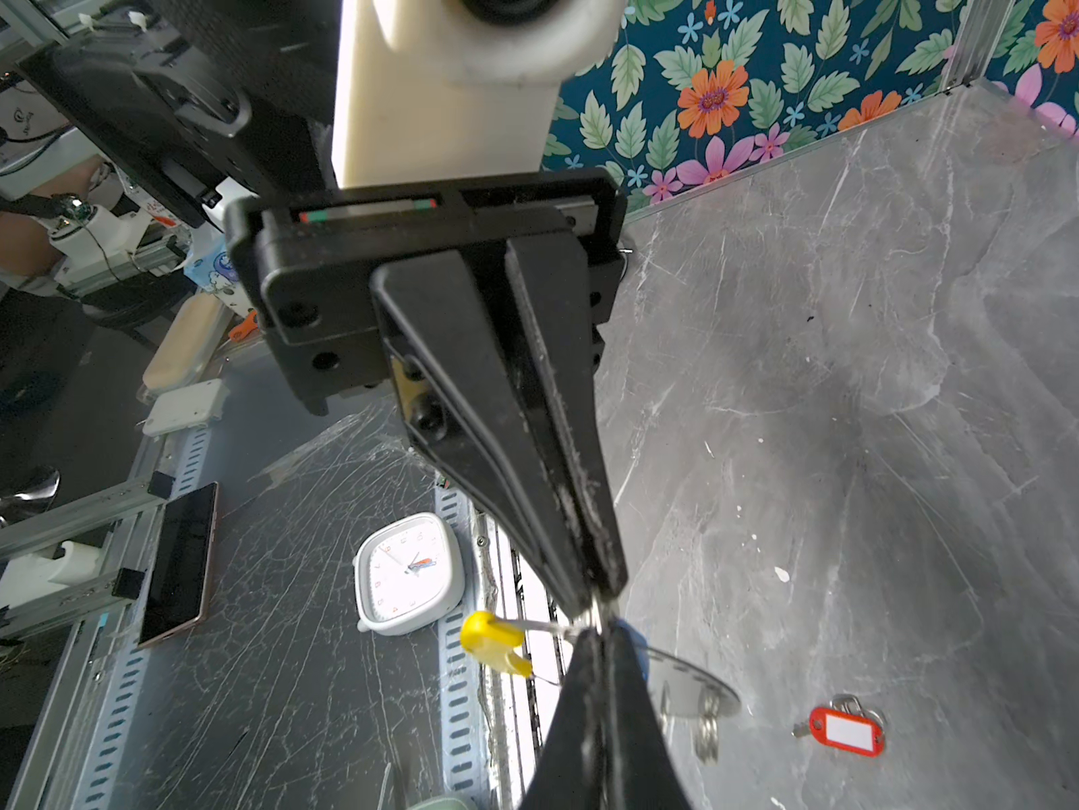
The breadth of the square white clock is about 10.0 centimetres.
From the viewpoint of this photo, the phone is 50.0 centimetres away.
